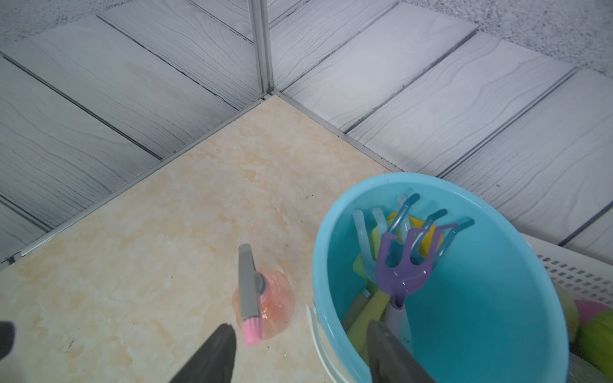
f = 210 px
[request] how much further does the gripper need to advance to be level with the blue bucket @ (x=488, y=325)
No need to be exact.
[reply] 88 mm.
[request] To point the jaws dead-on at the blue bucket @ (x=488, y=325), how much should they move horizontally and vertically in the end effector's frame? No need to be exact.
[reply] 196 mm right, then 121 mm down.
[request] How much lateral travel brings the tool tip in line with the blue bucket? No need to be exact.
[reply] 196 mm right.
